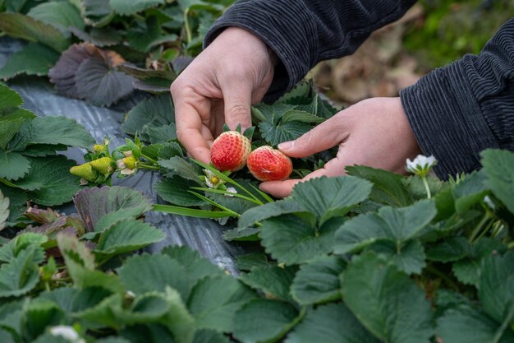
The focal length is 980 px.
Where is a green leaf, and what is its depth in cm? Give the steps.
Position in the image: (384, 226)
Endpoints: (336, 241), (435, 210)
Size in the image = √((435 − 336)² + (241 − 210)²) = 104 px
True size ≈ 7.5 cm
Depth = focal length × true size / size in the image = 980 × 7.5 / 104 = 70.7 cm
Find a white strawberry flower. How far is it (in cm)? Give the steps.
Position in the image: (421, 164)
Endpoints: (406, 168), (437, 161)
Size in the image = √((437 − 406)² + (168 − 161)²) = 32 px
True size ≈ 2.5 cm
Depth = focal length × true size / size in the image = 980 × 2.5 / 32 = 76.6 cm
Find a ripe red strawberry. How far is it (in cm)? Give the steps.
Position in the image: (269, 164)
Endpoints: (248, 159), (291, 169)
Size in the image = √((291 − 248)² + (169 − 159)²) = 44 px
True size ≈ 4.0 cm
Depth = focal length × true size / size in the image = 980 × 4.0 / 44 = 89.1 cm
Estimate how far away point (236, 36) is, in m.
0.993
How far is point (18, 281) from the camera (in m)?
0.719
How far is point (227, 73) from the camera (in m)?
0.961
